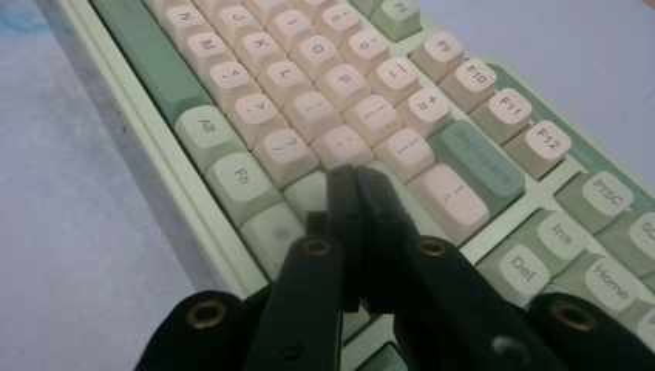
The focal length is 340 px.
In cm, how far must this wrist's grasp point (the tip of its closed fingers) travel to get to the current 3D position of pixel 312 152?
2.5

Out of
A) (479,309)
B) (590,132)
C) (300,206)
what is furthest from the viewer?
(590,132)

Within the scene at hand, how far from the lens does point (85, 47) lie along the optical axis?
0.453 feet

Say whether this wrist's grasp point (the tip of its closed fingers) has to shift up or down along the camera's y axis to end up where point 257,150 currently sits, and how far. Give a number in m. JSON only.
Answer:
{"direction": "up", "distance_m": 0.021}

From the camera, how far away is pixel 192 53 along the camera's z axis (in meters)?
0.131

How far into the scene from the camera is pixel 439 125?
0.420 ft

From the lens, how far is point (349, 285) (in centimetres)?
7.9

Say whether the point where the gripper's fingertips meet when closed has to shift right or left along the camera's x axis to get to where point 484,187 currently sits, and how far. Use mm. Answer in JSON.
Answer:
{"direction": "right", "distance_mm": 46}

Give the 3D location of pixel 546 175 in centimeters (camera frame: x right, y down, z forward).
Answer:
(8.6, -0.4, 13.0)

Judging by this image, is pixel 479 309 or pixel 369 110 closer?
pixel 479 309

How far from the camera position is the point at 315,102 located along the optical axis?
12.6cm

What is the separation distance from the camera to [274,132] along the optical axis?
11.7 centimetres

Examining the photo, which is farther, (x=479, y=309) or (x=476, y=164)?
(x=476, y=164)

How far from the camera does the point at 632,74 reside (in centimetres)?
22.5

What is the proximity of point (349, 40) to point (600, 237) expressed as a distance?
0.396 ft

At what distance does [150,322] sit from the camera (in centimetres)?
11.0

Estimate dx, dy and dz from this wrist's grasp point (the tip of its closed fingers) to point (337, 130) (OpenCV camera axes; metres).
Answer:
(-0.005, -0.028, 0.009)

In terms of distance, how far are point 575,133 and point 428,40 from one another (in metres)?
0.073

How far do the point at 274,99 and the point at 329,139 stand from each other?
2.9 centimetres

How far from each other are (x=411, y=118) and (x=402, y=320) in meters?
0.079

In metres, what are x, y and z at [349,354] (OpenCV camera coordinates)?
(0.007, 0.047, 0.093)

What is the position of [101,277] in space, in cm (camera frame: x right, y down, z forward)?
(-7.7, 3.1, 11.4)

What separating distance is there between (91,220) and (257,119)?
7.1cm

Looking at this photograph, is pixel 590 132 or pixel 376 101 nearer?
pixel 376 101

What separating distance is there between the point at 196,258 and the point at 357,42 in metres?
0.107

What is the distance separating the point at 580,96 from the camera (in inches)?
8.05

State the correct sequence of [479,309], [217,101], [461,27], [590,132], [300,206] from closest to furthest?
[479,309] < [300,206] < [217,101] < [590,132] < [461,27]
